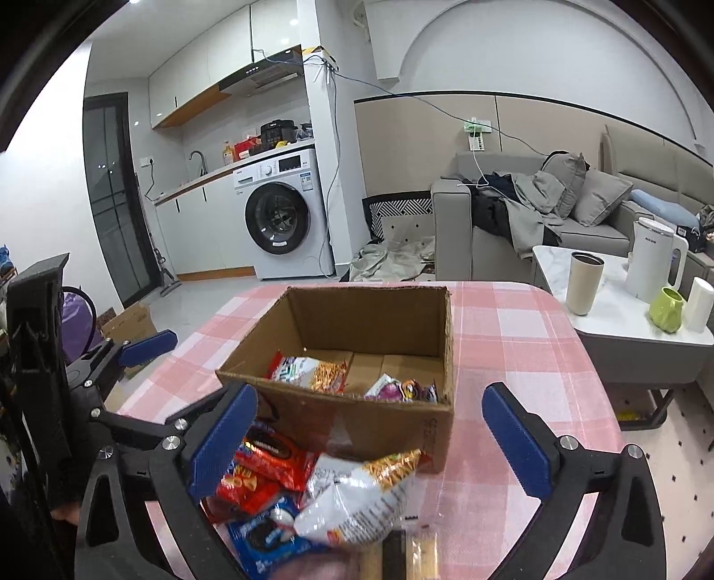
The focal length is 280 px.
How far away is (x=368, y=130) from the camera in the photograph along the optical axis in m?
2.459

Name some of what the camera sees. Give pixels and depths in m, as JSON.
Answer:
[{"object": "purple wrapped snack", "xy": [402, 391], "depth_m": 0.256}, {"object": "white-and-orange noodle snack bag", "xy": [313, 370], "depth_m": 0.299}]

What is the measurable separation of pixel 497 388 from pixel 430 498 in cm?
18.0

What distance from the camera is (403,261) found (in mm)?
2281

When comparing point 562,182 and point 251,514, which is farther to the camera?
point 562,182

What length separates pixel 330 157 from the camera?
5.831ft

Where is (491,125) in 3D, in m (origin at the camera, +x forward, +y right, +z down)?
(2.168, 1.251, -1.900)

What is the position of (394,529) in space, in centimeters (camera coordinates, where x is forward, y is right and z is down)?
(17.5, 2.0, 18.5)

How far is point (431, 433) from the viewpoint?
187 millimetres

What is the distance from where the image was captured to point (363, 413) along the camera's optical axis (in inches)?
7.61

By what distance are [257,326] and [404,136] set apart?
283.4cm

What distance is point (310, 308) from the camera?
37.6 cm

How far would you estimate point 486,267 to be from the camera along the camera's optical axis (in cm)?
165.2

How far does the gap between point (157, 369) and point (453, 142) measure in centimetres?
295.2

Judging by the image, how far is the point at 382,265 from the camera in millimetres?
2229

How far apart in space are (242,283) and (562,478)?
276.0 centimetres

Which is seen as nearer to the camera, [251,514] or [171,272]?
[251,514]
